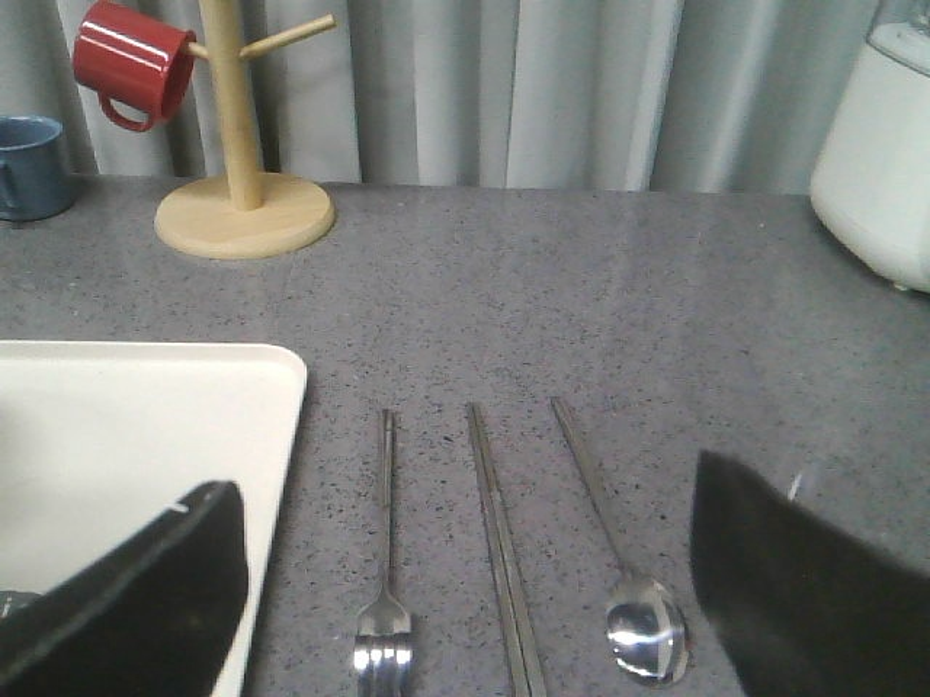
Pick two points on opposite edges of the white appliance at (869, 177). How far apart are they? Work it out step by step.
Physical span ≈ 18.4 cm
Opposite edges: (869, 29), (869, 267)
Span in the image = 267 - 29 = 238 px
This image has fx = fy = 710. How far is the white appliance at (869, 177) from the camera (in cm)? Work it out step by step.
Distance = focal length × physical span / span in the image = 710 × 18.4 / 238 = 54.9 cm
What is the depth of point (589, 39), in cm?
64.1
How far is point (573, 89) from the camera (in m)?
0.66
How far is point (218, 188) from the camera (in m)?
0.65
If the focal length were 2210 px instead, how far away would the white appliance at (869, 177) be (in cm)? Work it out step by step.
Distance = focal length × physical span / span in the image = 2210 × 18.4 / 238 = 170.9 cm
